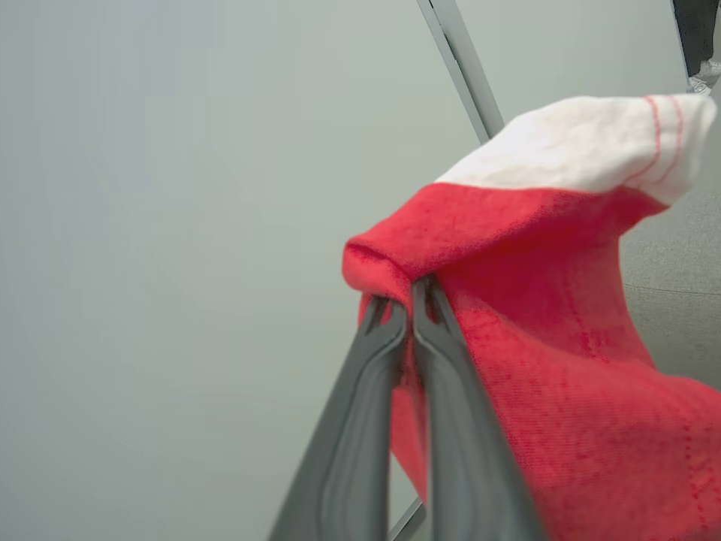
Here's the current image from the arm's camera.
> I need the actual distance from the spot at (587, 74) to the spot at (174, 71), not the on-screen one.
885 mm
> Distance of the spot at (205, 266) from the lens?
473 mm
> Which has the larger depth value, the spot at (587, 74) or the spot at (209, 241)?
the spot at (587, 74)
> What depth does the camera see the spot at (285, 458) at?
556 mm
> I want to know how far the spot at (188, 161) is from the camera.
444 mm
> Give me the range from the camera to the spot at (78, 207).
399 mm
